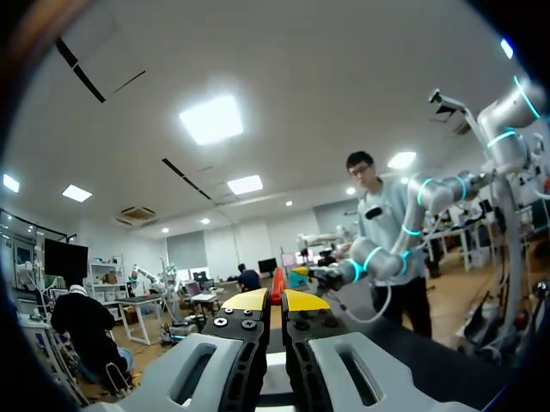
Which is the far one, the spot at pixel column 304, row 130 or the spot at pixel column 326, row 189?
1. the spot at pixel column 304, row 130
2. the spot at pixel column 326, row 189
2.
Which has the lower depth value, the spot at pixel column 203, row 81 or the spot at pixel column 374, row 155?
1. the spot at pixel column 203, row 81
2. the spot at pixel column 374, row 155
1.
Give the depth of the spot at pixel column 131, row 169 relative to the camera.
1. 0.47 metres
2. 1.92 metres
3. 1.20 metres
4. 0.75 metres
2.
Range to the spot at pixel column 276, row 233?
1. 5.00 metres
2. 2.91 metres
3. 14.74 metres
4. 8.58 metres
1.
